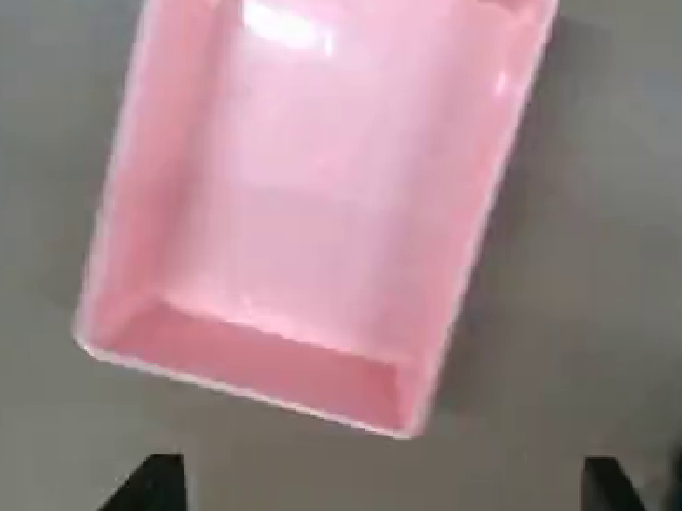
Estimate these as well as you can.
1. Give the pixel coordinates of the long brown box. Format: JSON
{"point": null}
